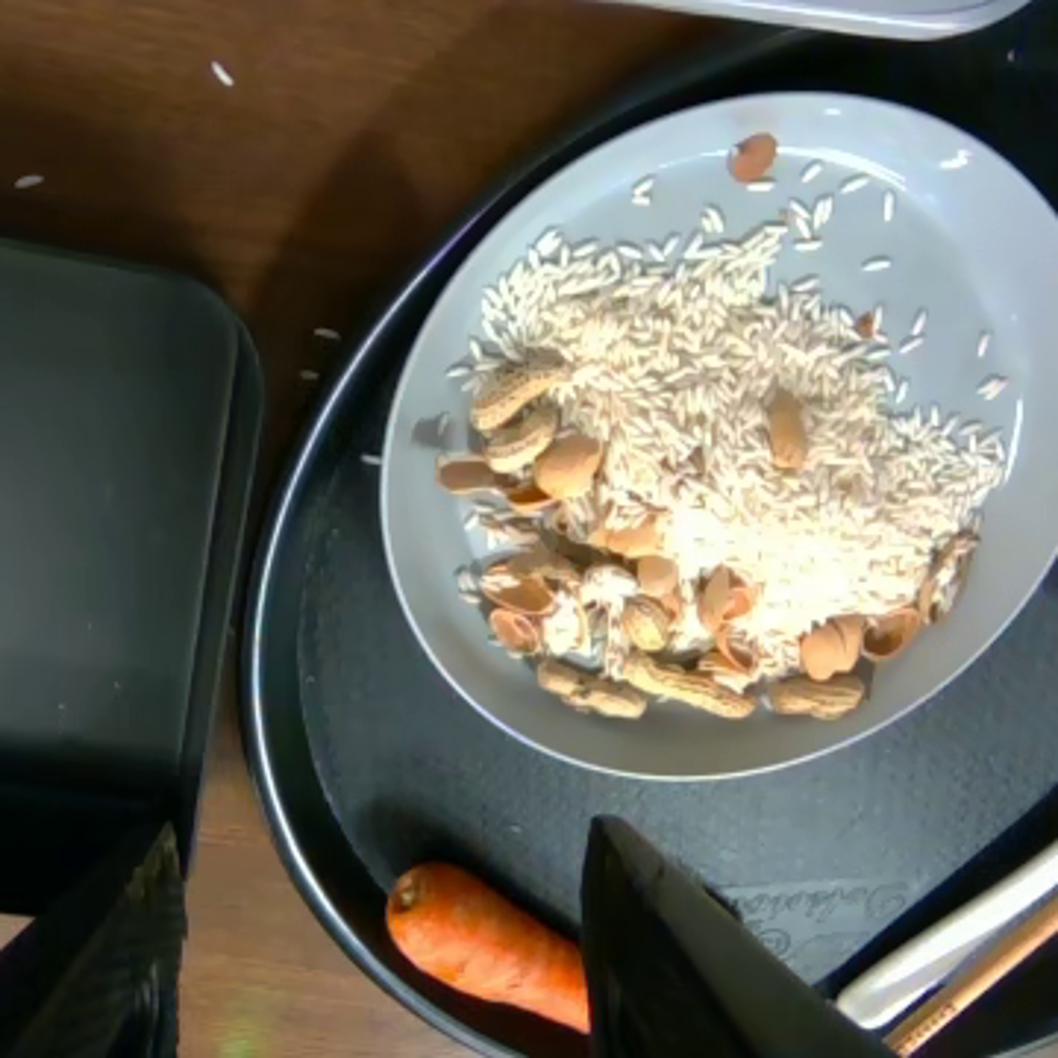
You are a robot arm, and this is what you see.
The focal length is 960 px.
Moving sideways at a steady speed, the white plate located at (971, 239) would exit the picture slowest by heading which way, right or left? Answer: Left
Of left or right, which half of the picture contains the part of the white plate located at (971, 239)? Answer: Right
